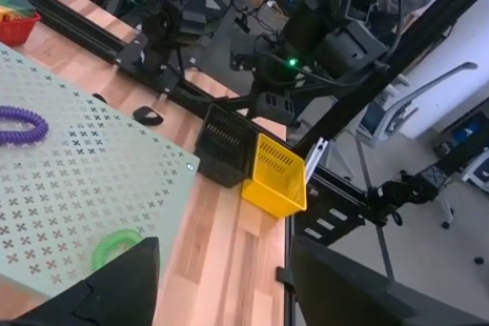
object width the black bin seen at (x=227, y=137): 11.3 cm
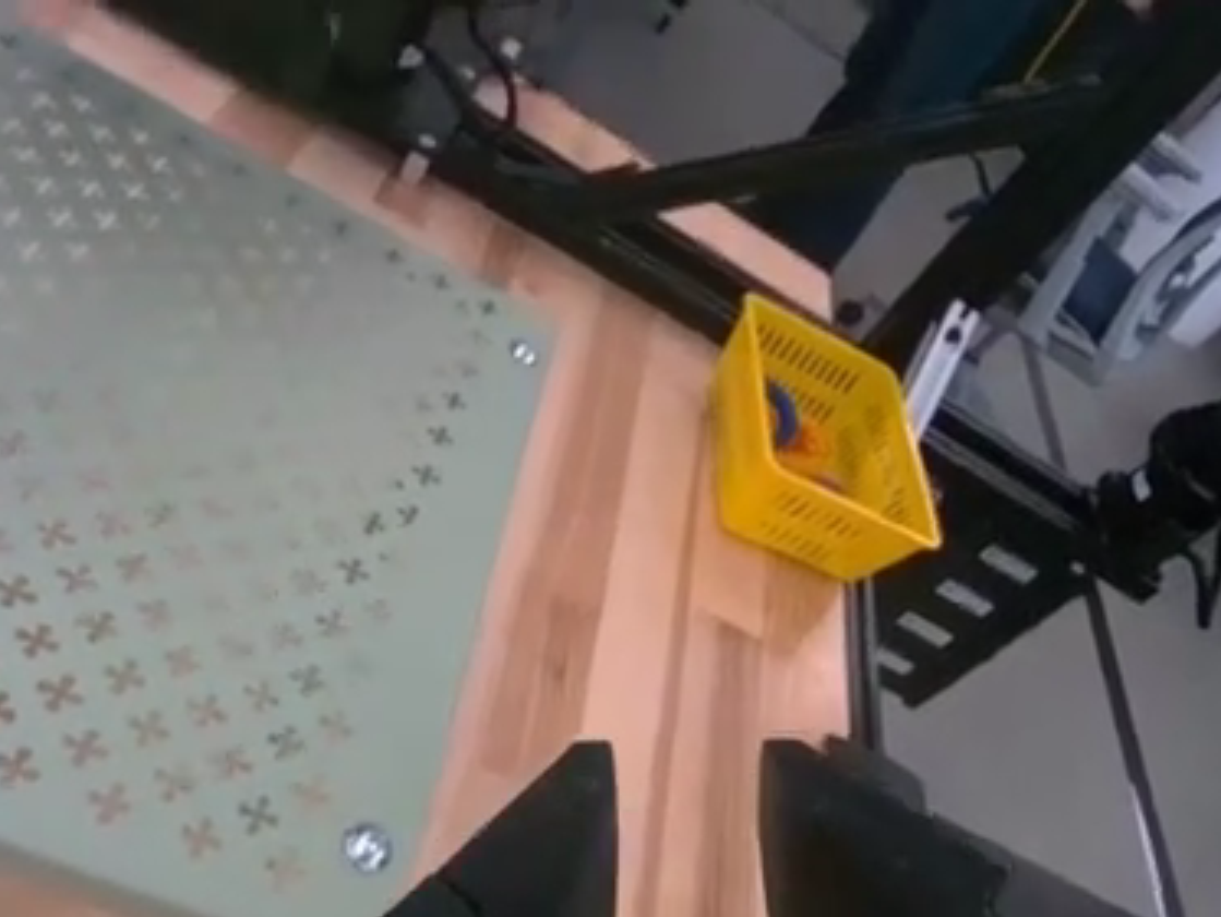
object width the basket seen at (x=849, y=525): 13.1 cm
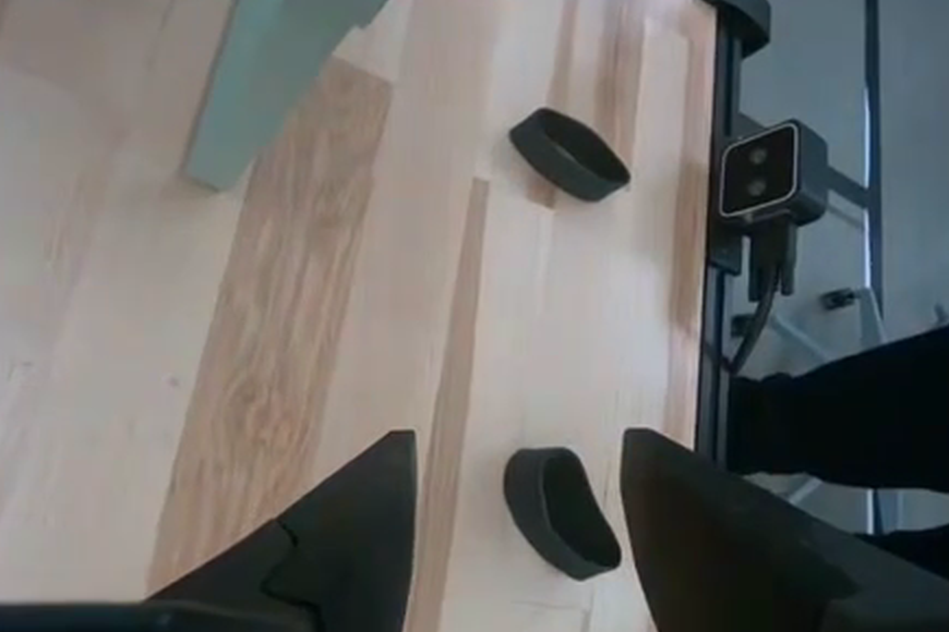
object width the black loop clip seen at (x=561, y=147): 2.9 cm
